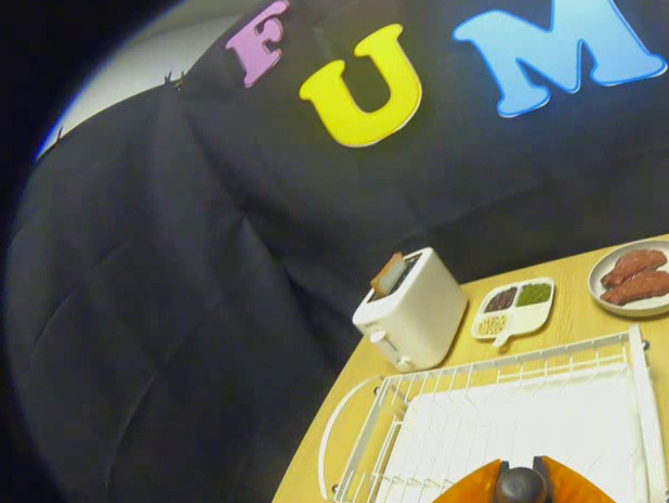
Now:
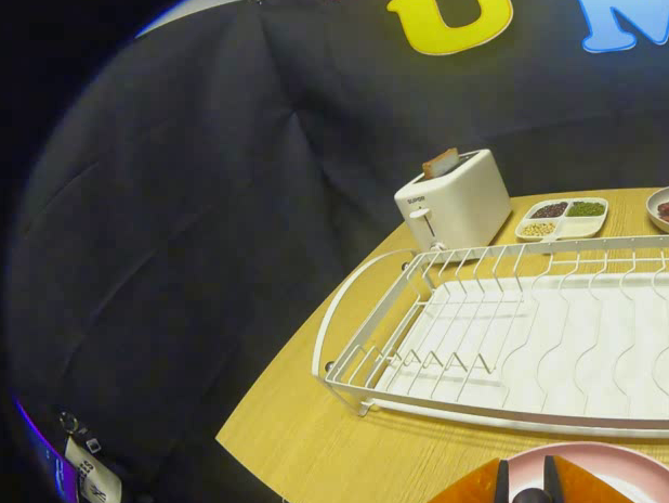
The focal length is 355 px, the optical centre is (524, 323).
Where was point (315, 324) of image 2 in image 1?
[316, 438]
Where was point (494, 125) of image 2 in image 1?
[432, 215]
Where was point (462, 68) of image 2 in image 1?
[388, 157]
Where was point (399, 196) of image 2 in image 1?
[356, 321]
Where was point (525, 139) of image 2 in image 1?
[465, 224]
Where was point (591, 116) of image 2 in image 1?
[520, 190]
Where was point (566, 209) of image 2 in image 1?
[516, 296]
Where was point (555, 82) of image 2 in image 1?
[477, 162]
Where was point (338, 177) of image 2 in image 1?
[303, 278]
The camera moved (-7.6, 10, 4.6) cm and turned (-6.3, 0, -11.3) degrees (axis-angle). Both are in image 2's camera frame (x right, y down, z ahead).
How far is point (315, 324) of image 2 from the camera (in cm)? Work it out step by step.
Match in image 1: (316, 438)
Lens distortion: too large to triangulate
Depth ≈ 56.9 cm
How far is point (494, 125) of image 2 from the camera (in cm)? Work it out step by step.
Match in image 1: (432, 215)
Lens distortion: too large to triangulate
Depth ≈ 65.3 cm
